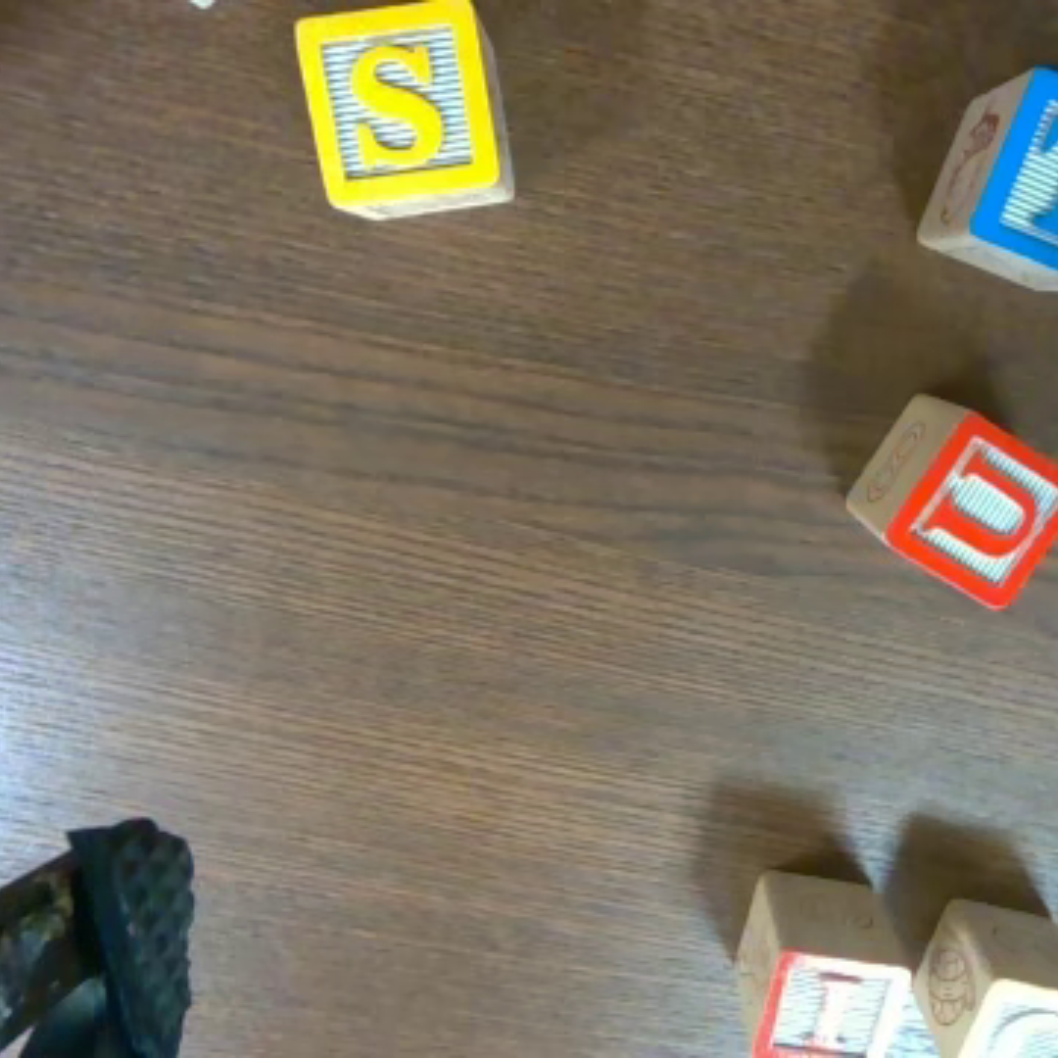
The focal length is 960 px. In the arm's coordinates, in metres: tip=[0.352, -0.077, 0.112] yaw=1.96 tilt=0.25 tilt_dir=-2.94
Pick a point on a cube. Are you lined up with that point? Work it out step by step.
Cube: pixel (395, 60)
Going straight down, the gripper lands at: (629, 565)
Offset right in the image ≈ -0.040 m
Offset up in the image ≈ 0.097 m
Image right, in the arm's axes = (cos(yaw), sin(yaw)) = (cos(1.96), sin(1.96)) = (-0.379, 0.925)
Image up, in the arm's axes = (-sin(yaw), cos(yaw)) = (-0.925, -0.379)
Move = offset right × image right + offset up × image up = -0.040 × (-0.379, 0.925) + 0.097 × (-0.925, -0.379) = (-0.075, -0.074) m
Goal = tip + move = (0.352, -0.077) + (-0.075, -0.074) = (0.277, -0.151) m
Length of the move = √((-0.075)² + (-0.074)²) = 0.105 m
Lined up (within 0.02 m)? 0.105 ≥ 0.02, so no
